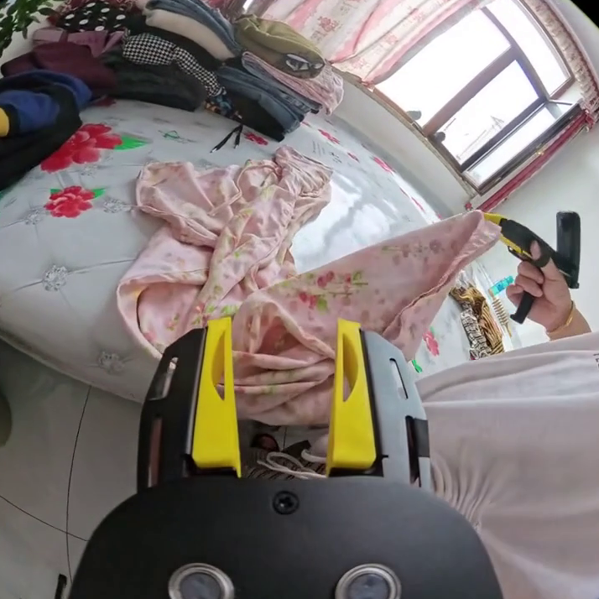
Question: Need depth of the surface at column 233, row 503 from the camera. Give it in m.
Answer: I'd say 0.040 m.

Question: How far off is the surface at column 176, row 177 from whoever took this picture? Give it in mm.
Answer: Roughly 335 mm.

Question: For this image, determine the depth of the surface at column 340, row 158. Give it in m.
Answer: About 0.945 m.

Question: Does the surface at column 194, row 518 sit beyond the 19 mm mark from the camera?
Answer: yes

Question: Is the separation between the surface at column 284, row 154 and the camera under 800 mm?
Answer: yes

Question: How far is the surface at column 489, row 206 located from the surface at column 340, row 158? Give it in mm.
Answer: I get 1835 mm.

